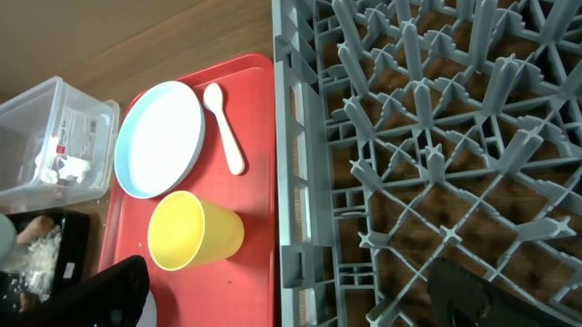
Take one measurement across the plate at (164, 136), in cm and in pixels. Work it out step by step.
Real size: about 18.4 cm
Edges: (132, 196), (187, 86)
Size in pixels = sqrt((187 - 132)^2 + (196 - 86)^2) = 123 px
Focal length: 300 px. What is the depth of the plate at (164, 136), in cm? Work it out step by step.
Distance = focal length * real size / size in pixels = 300 * 18.4 / 123 = 44.9 cm
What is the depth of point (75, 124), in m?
0.468
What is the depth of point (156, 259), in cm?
29.0
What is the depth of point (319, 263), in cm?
26.1
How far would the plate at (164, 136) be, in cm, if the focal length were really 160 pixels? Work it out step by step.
Distance = focal length * real size / size in pixels = 160 * 18.4 / 123 = 23.9 cm
